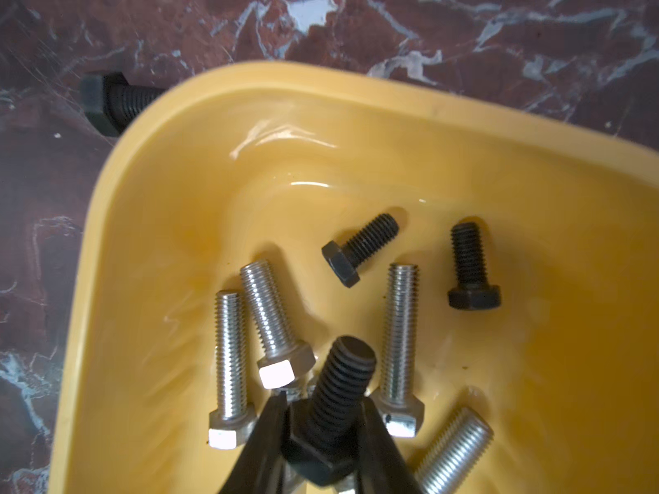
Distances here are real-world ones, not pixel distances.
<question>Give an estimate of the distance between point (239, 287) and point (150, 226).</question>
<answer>Approximately 2.2 inches</answer>
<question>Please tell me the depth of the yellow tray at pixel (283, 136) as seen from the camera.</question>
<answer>Approximately 3.5 inches</answer>
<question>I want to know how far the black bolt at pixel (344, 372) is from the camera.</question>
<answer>Approximately 2.9 inches</answer>
